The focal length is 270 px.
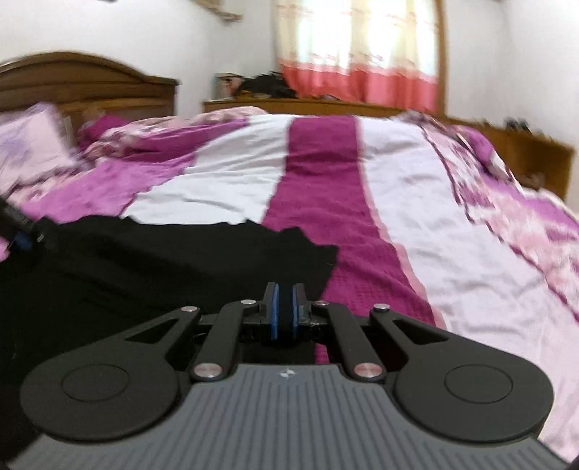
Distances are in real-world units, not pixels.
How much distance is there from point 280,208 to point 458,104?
2.646 meters

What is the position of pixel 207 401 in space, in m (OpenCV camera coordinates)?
(-0.016, 0.035, 0.045)

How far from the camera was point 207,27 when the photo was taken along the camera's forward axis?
2.085 meters

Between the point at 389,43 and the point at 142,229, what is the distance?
8.782 feet

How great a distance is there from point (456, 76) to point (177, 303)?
2957 millimetres

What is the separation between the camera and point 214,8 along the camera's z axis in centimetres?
202.6

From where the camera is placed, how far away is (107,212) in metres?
0.451

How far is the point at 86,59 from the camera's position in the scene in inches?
38.04

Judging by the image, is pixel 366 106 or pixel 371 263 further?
pixel 366 106

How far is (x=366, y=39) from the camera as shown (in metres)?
2.066

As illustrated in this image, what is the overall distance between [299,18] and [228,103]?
3.857ft

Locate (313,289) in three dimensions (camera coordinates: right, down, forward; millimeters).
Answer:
(22, 58, 242)

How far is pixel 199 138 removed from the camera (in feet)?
2.629

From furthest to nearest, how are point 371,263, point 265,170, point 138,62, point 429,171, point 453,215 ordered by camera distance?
point 138,62 > point 265,170 > point 429,171 > point 453,215 > point 371,263

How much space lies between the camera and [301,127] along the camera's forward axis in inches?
26.39

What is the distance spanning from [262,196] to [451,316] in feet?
1.281

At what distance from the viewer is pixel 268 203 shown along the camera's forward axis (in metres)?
0.488

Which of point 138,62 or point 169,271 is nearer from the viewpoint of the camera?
point 169,271

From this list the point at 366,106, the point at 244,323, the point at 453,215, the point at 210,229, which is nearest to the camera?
the point at 244,323

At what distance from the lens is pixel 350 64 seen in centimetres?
220.8

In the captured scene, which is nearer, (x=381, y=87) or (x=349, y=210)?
(x=349, y=210)

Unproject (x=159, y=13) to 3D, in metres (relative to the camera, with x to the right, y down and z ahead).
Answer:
(-0.999, -1.649, 1.429)

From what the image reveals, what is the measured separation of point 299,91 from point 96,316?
261.0 centimetres
